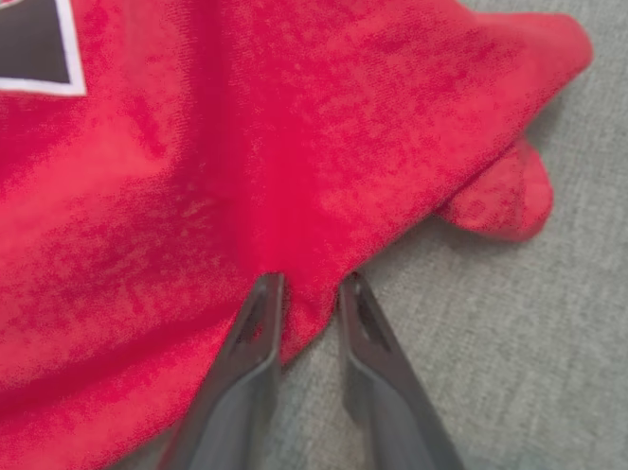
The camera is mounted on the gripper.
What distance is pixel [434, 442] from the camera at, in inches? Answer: 2.4 inches
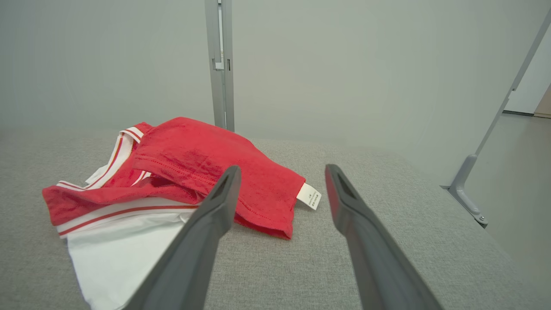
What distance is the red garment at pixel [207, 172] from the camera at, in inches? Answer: 9.6 inches
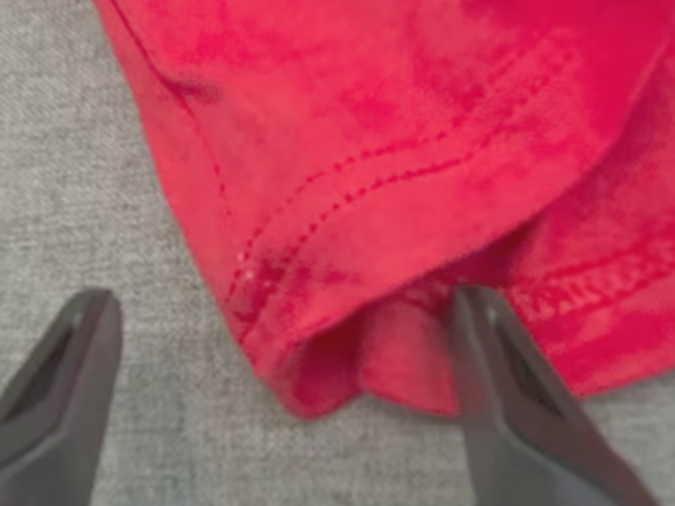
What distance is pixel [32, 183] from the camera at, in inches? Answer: 4.8 inches
